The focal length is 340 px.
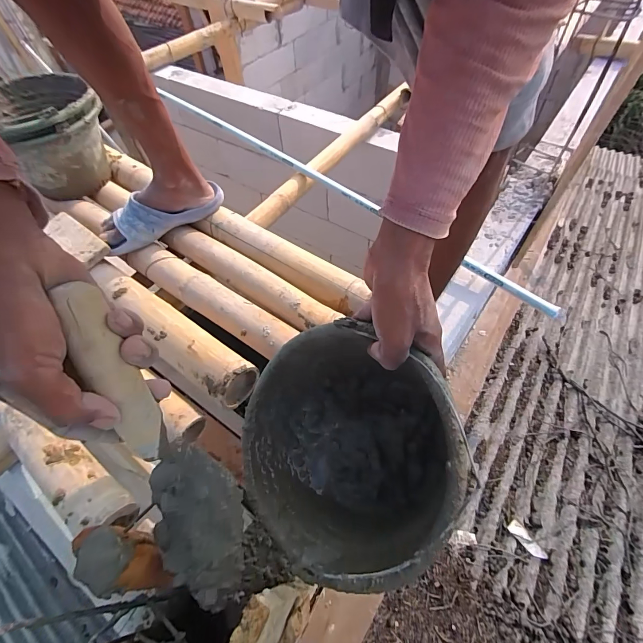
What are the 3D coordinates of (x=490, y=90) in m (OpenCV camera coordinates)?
(0.113, -0.153, 0.229)

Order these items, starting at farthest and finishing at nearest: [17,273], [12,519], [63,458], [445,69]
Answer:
[12,519] > [63,458] > [445,69] > [17,273]

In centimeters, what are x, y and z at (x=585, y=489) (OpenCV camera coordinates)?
(91.1, 58.1, 118.9)

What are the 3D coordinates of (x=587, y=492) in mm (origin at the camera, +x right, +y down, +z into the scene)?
(915, 590, 1185)

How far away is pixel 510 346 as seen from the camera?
1.599m

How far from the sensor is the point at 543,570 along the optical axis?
1042 mm

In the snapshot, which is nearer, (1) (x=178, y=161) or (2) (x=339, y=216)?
(1) (x=178, y=161)

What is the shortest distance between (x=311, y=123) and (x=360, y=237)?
18.02 inches

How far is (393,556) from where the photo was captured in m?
0.354

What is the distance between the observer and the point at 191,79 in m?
1.328

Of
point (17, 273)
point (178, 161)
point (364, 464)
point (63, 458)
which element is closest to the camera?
point (17, 273)

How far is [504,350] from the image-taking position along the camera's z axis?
1.577 metres

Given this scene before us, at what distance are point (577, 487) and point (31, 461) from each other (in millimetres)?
1522

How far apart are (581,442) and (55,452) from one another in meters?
1.602

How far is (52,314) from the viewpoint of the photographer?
20.0 cm

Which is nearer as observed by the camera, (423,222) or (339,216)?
(423,222)

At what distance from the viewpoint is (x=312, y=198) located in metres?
1.389

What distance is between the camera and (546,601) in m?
0.988

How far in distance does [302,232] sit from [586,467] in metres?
1.399

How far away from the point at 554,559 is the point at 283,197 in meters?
1.337

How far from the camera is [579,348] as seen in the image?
1.595m

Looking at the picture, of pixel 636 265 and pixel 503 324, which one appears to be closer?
pixel 503 324

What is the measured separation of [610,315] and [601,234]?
797 mm
